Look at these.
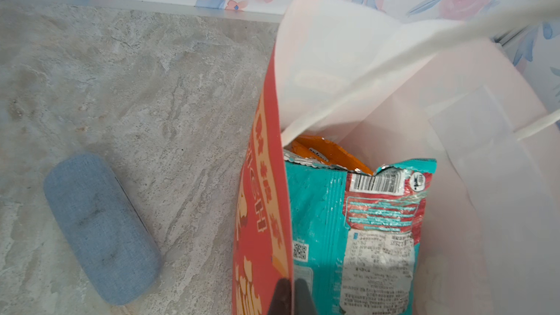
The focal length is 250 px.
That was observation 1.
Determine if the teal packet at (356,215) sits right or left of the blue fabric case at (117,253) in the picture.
right
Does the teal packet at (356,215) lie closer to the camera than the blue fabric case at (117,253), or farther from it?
closer
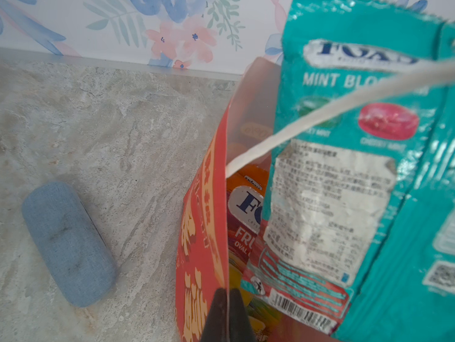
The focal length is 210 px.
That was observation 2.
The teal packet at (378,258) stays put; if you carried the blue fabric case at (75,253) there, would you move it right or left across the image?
right
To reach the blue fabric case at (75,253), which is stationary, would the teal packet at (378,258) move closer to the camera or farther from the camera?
farther
